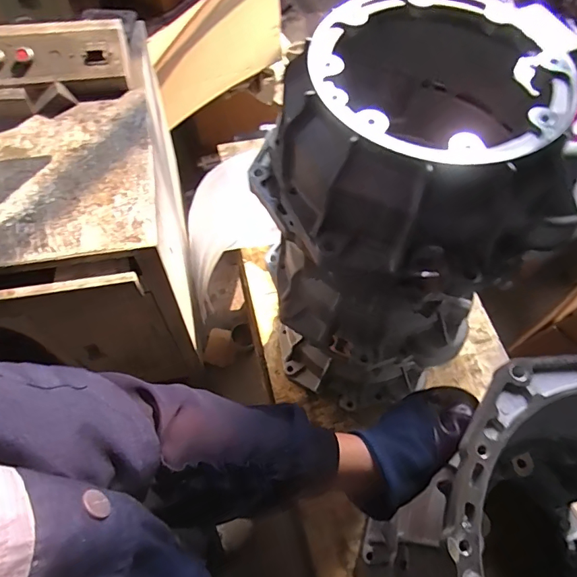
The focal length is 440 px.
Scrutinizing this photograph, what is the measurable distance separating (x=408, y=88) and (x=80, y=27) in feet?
2.086

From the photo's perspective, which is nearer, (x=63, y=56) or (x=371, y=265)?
(x=371, y=265)

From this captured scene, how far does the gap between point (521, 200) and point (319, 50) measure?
0.238m

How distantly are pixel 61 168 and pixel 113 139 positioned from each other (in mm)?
105

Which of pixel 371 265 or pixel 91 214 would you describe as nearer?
pixel 371 265

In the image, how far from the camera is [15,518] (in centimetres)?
18.2

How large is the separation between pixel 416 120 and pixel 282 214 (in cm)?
26.5

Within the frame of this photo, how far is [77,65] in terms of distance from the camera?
0.787 meters

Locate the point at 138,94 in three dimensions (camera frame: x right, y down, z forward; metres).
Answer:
(-0.287, -0.373, 0.823)

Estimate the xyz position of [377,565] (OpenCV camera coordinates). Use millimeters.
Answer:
(149, 463, 751)

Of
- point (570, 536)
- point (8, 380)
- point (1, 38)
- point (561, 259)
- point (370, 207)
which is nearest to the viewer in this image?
point (8, 380)

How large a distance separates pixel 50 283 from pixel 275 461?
49.6 centimetres

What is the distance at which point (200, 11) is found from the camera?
1.654m

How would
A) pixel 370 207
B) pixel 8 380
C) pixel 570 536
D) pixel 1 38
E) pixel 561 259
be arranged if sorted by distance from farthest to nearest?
pixel 561 259 → pixel 1 38 → pixel 570 536 → pixel 370 207 → pixel 8 380

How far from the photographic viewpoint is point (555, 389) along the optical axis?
1.298 ft

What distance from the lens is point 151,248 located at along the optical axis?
68.6 cm

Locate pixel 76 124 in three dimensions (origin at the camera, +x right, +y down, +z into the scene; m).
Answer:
(-0.388, -0.301, 0.788)

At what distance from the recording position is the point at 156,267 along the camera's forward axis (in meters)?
0.750

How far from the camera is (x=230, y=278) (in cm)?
142.3

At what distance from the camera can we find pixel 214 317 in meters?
1.434

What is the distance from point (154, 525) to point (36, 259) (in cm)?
53.9

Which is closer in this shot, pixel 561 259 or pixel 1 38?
pixel 1 38

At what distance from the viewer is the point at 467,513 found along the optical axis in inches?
13.92
